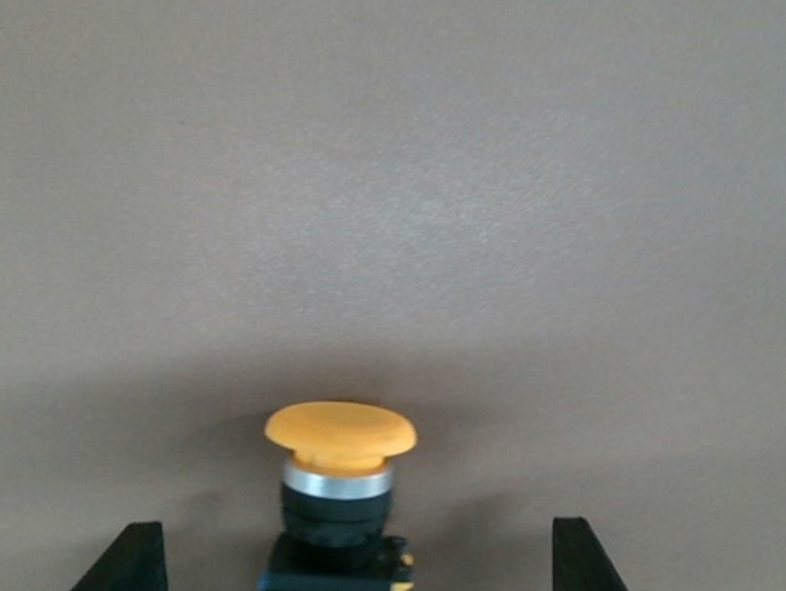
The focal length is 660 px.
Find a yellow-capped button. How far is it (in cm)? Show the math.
Position in the image: (336, 438)
Edge pixels: (271, 439), (415, 439)
Span in the image = 415 - 271 = 144 px
Actual span ≈ 3.6 cm
Depth = focal length · actual span / span in the image = 660 · 3.6 / 144 = 16.5 cm
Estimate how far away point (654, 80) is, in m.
0.196
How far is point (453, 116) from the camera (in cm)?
19.2
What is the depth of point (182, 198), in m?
0.187
